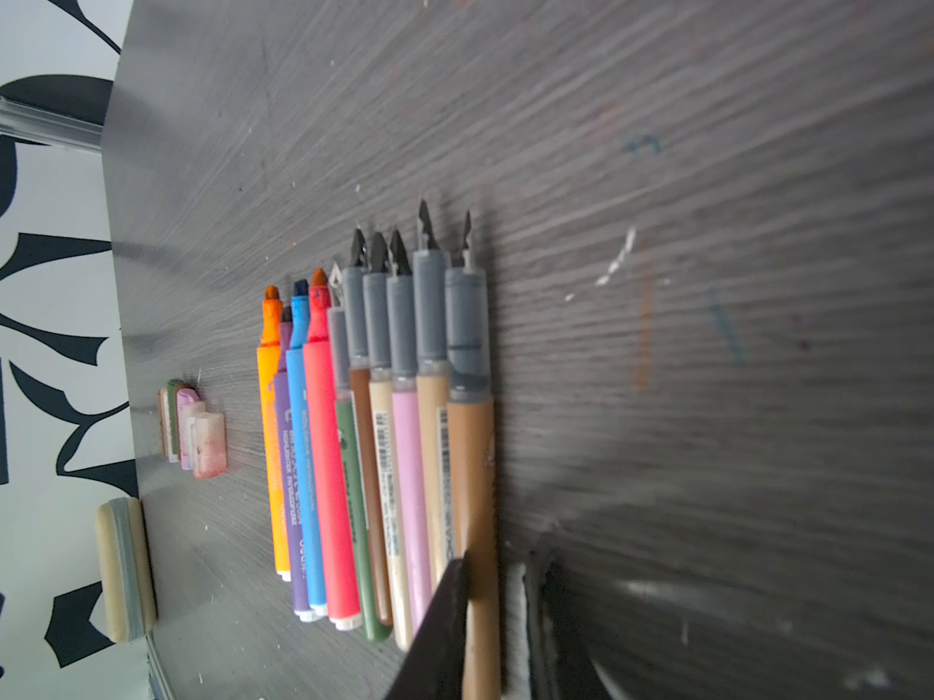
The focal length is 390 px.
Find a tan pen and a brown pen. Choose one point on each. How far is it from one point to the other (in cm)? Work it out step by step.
Tan pen: at (468, 307), depth ≈ 9.6 cm
Brown pen: at (351, 275), depth ≈ 12.6 cm
Offset in the image plane ≈ 4.2 cm
Depth offset = 12.6 − 9.6 = 3.0 cm
Straight-line distance = √(offset in the image plane² + depth offset²) = √(4.2² + 3.0²) = 5.2 cm
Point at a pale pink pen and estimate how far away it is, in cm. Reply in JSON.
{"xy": [402, 304], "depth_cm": 11.0}
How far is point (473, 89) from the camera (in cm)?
10.0
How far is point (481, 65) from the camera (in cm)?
9.8
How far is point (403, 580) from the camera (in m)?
0.118
